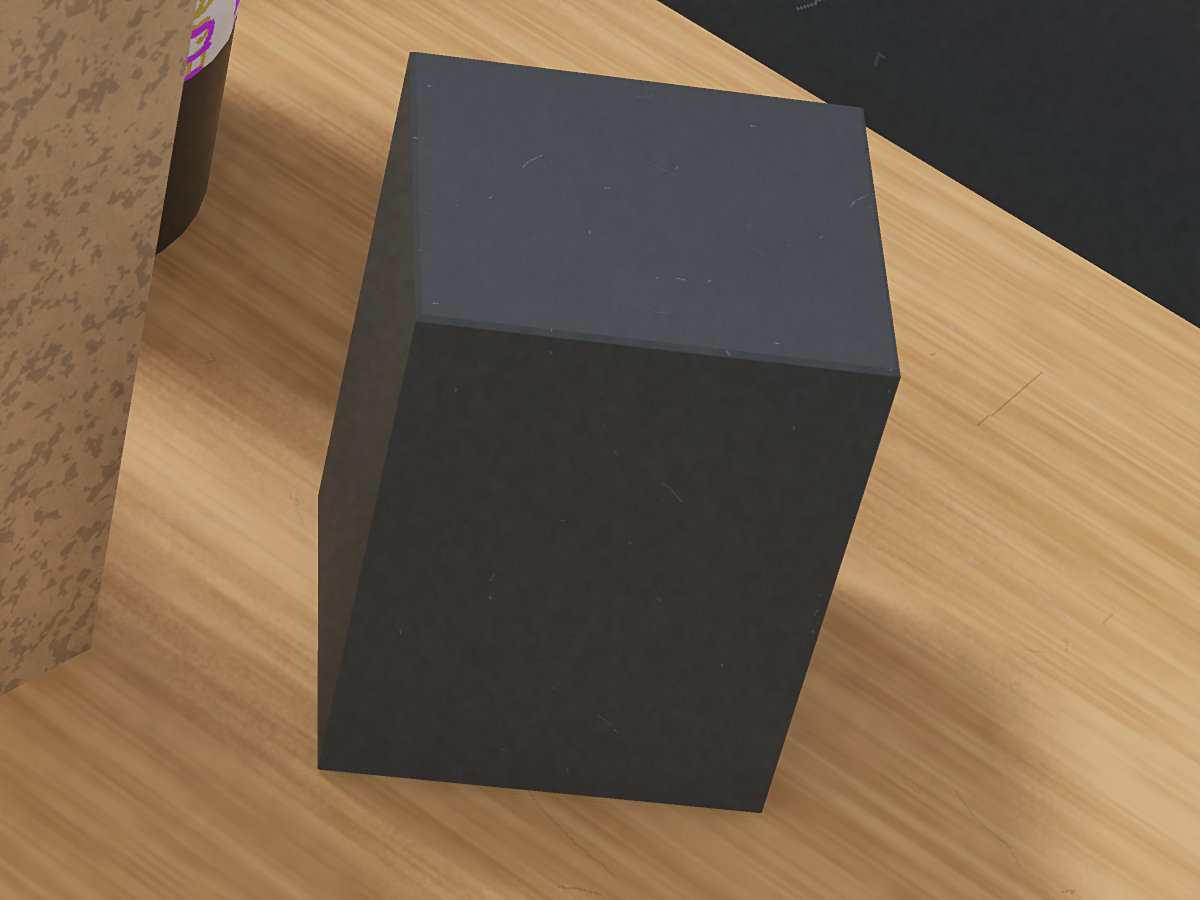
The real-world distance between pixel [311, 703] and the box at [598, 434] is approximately 8.7 centimeters.
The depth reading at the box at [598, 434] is 66.6 centimeters.
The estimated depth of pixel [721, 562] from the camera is 68.5 centimeters.
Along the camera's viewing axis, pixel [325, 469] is 75.2 centimeters out.
